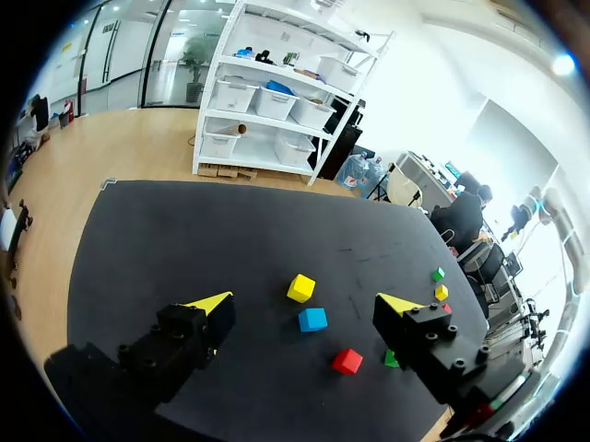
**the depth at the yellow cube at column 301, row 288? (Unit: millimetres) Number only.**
277

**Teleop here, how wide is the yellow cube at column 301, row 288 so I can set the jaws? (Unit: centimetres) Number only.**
3.7

